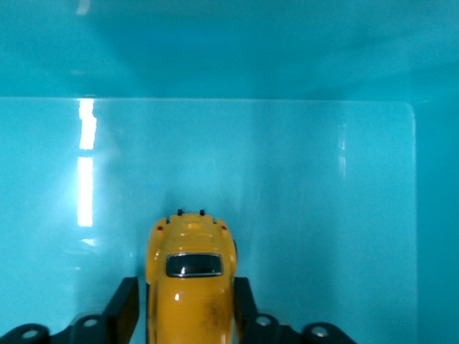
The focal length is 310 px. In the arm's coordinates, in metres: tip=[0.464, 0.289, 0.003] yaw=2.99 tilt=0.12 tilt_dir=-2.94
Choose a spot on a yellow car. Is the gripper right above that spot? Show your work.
Yellow car: at (190, 269)
Where the gripper would land: (185, 293)
Offset right in the picture ≈ 0.001 m
Offset up in the picture ≈ 0.024 m
Picture right, in the arm's axes = (cos(yaw), sin(yaw)) = (cos(2.99), sin(2.99)) = (-0.989, 0.151)
Picture up, in the arm's axes = (-sin(yaw), cos(yaw)) = (-0.151, -0.989)
Move = offset right × picture right + offset up × picture up = 0.001 × (-0.989, 0.151) + 0.024 × (-0.151, -0.989) = (-0.005, -0.024) m
Goal = tip + move = (0.464, 0.289) + (-0.005, -0.024) = (0.459, 0.265) m
Distance to move = √((-0.005)² + (-0.024)²) = 0.025 m
Lined up (within 0.02 m)? 0.025 ≥ 0.02, so no
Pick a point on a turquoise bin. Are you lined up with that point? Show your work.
Turquoise bin: at (286, 107)
Where the gripper would land: (185, 293)
Offset right in the picture ≈ 0.063 m
Offset up in the picture ≈ 0.101 m
Picture right, in the arm's axes = (cos(yaw), sin(yaw)) = (cos(2.99), sin(2.99)) = (-0.989, 0.151)
Picture up, in the arm's axes = (-sin(yaw), cos(yaw)) = (-0.151, -0.989)
Move = offset right × picture right + offset up × picture up = 0.063 × (-0.989, 0.151) + 0.101 × (-0.151, -0.989) = (-0.078, -0.090) m
Goal = tip + move = (0.464, 0.289) + (-0.078, -0.090) = (0.386, 0.199) m
Distance to move = √((-0.078)² + (-0.090)²) = 0.119 m
Lined up (within 0.02 m)? 0.119 ≥ 0.02, so no
